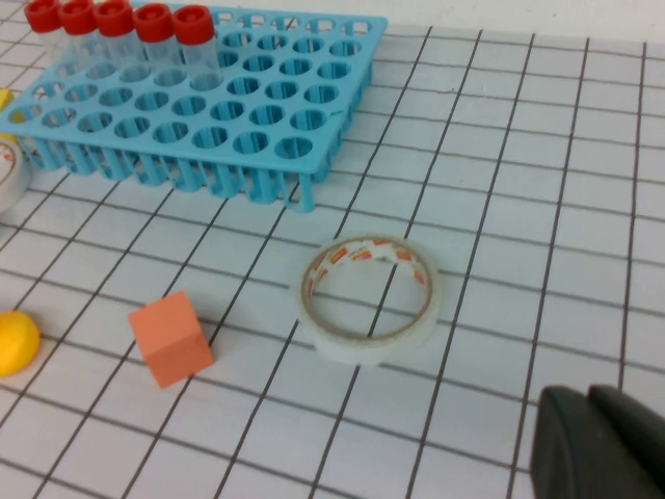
dist the red-capped test tube at [114, 20] to the tape roll at [340, 345]? Use a full sentence.

The distance separating the red-capped test tube at [114, 20] and the tape roll at [340, 345] is roughly 0.318 m.

